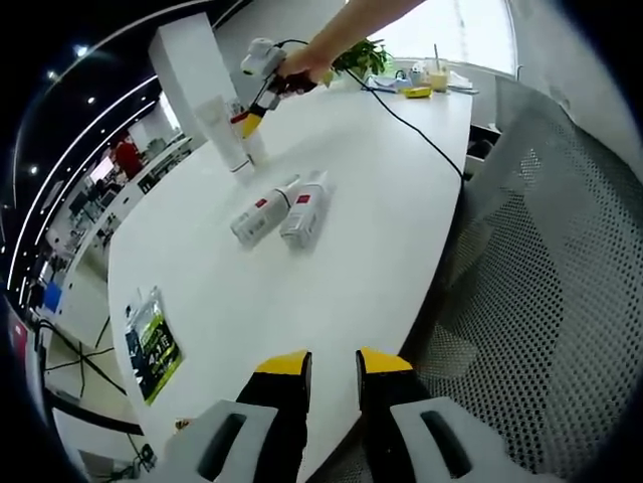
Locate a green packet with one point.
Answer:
(151, 342)

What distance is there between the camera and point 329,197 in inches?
11.14

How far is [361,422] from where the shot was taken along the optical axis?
121mm

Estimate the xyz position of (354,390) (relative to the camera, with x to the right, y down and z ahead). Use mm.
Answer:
(17, 103, 137)

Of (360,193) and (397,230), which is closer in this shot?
(397,230)

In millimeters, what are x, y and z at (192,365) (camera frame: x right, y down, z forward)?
(-152, 122, 172)

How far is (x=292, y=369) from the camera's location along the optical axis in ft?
0.28

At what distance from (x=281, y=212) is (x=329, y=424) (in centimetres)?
24.7

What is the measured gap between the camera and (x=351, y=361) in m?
0.15

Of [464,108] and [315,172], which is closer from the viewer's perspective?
[315,172]

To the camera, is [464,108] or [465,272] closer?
[465,272]

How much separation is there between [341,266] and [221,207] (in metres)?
0.27

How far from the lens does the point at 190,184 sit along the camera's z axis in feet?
1.64

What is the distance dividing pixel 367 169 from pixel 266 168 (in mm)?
213

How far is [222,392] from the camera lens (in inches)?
5.91

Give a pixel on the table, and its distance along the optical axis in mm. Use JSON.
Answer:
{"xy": [382, 191], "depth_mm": 267}

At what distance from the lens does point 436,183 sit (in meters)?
0.26

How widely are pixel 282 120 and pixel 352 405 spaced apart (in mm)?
835

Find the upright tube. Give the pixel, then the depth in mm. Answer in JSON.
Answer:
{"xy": [226, 136], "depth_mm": 311}

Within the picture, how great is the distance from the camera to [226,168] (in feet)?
1.56
